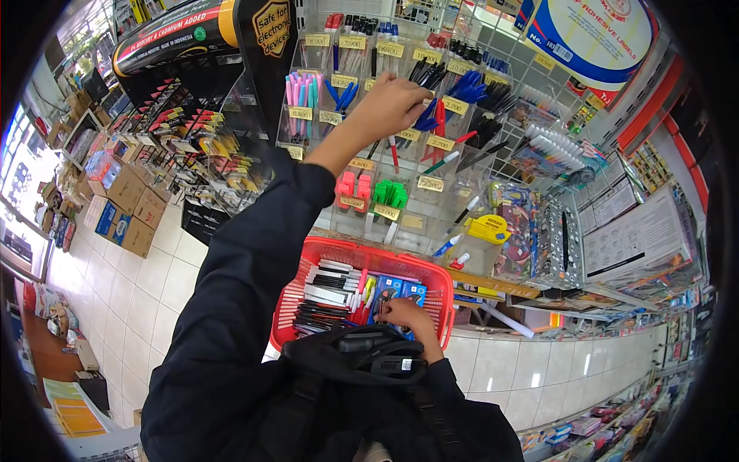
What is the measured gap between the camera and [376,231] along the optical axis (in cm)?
58.7

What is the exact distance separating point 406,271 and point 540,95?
22.81 inches

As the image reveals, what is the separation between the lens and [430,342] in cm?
44.2

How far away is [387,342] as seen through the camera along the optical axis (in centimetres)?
37.3

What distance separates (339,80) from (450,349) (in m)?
1.564

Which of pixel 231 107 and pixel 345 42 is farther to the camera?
pixel 231 107

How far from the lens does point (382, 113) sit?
0.297m

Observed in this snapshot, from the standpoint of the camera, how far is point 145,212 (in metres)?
1.311

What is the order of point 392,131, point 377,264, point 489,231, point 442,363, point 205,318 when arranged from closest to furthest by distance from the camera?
point 205,318
point 392,131
point 442,363
point 489,231
point 377,264

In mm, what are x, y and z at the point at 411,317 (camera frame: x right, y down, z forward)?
(106, 184, 476)

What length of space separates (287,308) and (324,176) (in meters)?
0.437

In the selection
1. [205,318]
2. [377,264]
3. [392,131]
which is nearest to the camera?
[205,318]

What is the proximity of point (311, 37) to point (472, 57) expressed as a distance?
1.043 ft

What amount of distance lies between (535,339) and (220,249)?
1.923 m

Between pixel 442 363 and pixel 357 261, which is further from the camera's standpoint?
pixel 357 261

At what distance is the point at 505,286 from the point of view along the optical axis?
53.9 cm

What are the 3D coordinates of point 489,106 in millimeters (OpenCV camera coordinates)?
(246, -240, 365)

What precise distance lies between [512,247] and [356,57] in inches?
22.07

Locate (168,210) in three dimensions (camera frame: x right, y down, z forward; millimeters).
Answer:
(-1632, -175, 1519)

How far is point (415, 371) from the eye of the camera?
13.46 inches

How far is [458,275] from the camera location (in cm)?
55.0

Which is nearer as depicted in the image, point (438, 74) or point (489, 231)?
point (438, 74)

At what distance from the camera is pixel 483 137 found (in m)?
0.395
